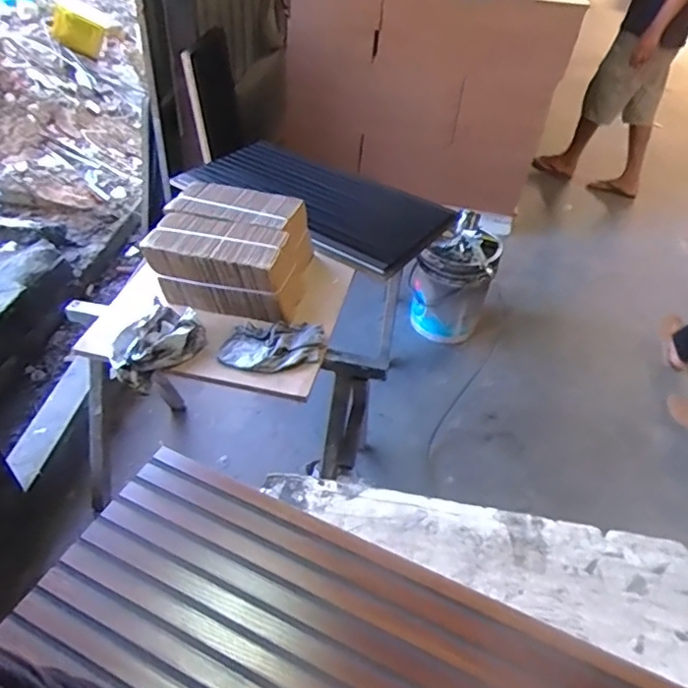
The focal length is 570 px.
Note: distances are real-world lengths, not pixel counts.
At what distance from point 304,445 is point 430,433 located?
0.417 meters

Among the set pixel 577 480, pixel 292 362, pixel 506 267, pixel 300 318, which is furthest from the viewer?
pixel 506 267

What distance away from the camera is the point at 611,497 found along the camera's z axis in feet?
5.914

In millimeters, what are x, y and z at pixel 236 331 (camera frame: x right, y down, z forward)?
(-242, -28, 1273)

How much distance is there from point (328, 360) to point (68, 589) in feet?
2.411

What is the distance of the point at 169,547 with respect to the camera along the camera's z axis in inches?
25.94

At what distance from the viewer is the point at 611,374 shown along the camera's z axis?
2071 millimetres

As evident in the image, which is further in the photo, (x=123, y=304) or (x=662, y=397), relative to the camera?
(x=662, y=397)

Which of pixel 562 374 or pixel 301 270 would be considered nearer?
pixel 301 270

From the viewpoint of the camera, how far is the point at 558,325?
223.3cm

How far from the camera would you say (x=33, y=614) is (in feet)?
1.973

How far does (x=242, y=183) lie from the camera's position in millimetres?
1539

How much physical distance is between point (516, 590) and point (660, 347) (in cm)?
186.8

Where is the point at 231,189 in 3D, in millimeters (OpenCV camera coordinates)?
(-294, -405, 1481)

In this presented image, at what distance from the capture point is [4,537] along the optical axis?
131.7cm

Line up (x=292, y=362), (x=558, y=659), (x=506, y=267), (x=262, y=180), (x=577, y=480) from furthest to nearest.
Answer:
(x=506, y=267)
(x=577, y=480)
(x=262, y=180)
(x=292, y=362)
(x=558, y=659)

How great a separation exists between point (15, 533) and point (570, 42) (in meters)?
2.580

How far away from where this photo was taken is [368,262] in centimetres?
157.0

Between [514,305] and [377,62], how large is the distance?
1190mm

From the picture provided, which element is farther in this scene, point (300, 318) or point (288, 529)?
point (300, 318)

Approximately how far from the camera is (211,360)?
4.072ft

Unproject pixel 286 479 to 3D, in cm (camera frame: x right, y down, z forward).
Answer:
(-7.6, 17.9, 75.0)

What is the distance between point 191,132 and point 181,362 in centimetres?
141.9
